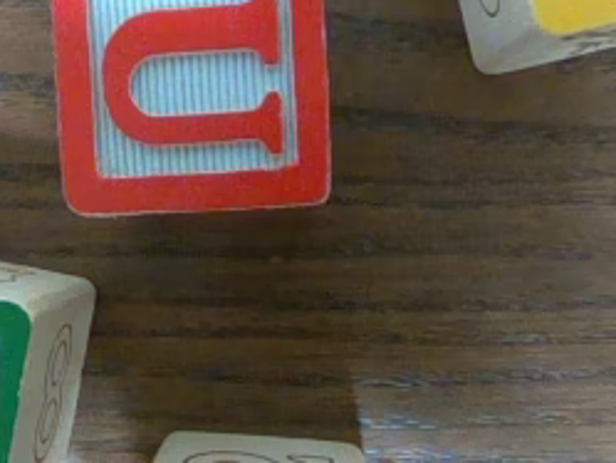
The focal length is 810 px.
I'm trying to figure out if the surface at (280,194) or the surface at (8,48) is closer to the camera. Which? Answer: the surface at (280,194)
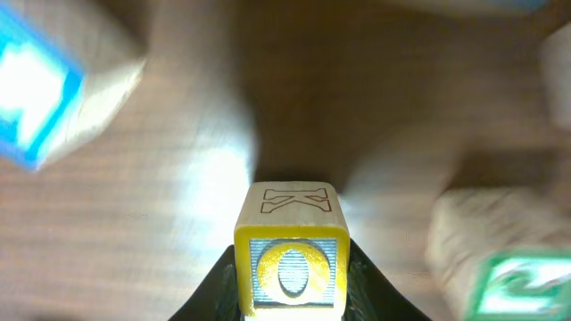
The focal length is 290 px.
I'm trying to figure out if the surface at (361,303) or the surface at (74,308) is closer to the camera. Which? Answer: the surface at (361,303)
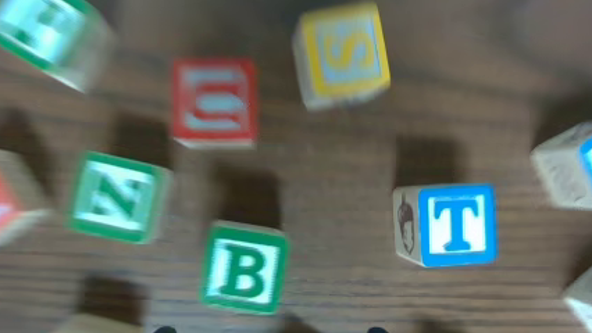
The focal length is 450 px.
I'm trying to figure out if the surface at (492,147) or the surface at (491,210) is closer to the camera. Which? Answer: the surface at (491,210)
